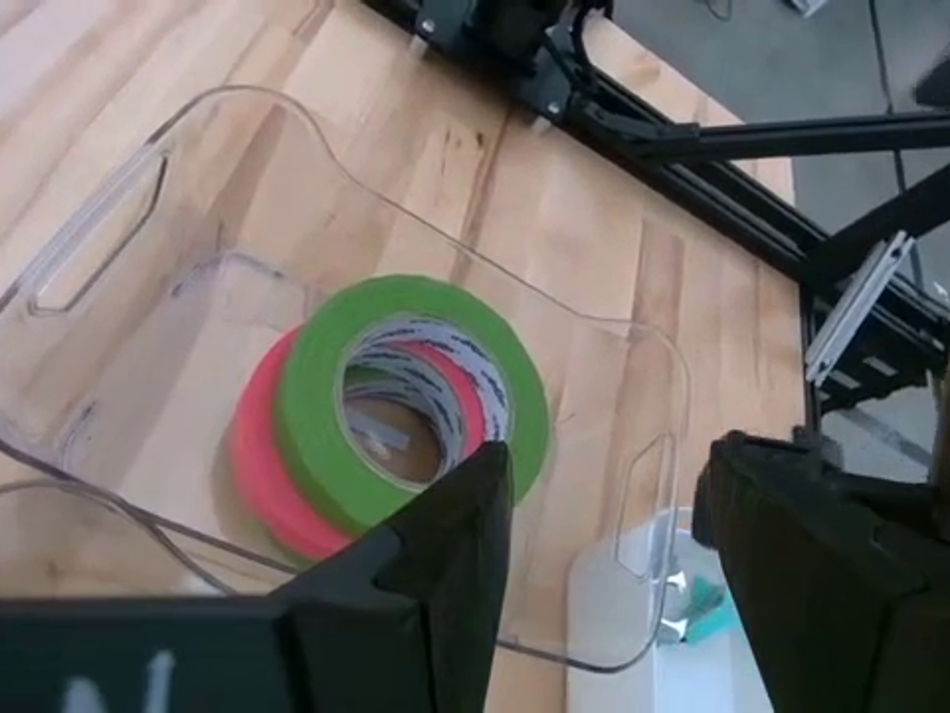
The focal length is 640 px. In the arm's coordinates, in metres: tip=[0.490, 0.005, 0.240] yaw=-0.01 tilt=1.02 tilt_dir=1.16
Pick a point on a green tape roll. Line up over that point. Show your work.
Green tape roll: at (390, 305)
Going straight down, the gripper lands at: (294, 647)
Error right in the picture ≈ -0.004 m
Error up in the picture ≈ 0.131 m
Picture right, in the arm's axes = (cos(yaw), sin(yaw)) = (cos(-0.01), sin(-0.01)) = (1.000, -0.010)
Picture up, in the arm's axes = (-sin(yaw), cos(yaw)) = (0.010, 1.000)
Move = error right · picture right + error up · picture up = -0.004 · (1.000, -0.010) + 0.131 · (0.010, 1.000) = (-0.003, 0.131) m
Target = tip + move = (0.490, 0.005) + (-0.003, 0.131) = (0.487, 0.136) m
Distance to move = √((-0.003)² + 0.131²) = 0.131 m
Lined up before moving (within 0.02 m)? 0.131 ≥ 0.02, so no
